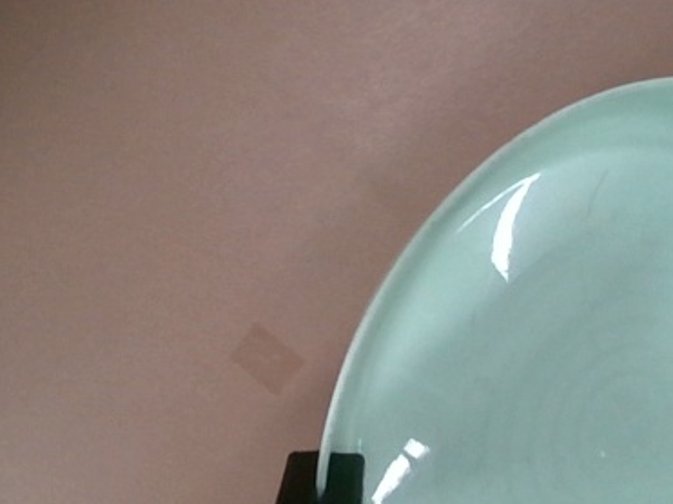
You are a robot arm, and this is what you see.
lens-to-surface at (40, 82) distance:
0.327m
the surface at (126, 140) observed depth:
0.324m
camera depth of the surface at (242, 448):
0.339m
